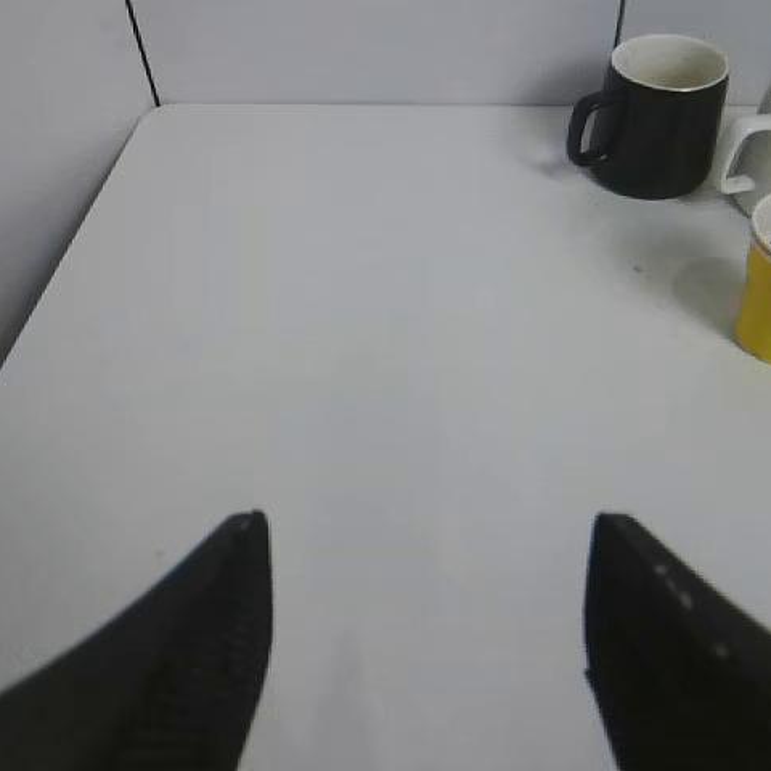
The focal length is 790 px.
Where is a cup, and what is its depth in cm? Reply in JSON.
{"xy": [659, 103], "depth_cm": 53.6}
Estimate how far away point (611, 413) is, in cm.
44.3
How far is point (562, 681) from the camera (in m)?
0.342
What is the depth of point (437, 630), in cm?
35.8
